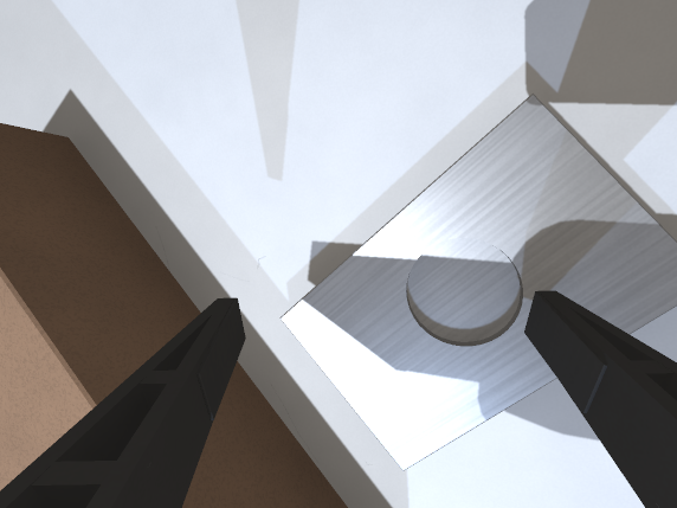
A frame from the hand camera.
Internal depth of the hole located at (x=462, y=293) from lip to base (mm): 4mm
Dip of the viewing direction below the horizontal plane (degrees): 72°
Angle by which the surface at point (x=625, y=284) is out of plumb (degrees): 90°
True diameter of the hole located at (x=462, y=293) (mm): 36mm
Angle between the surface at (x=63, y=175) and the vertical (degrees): 0°
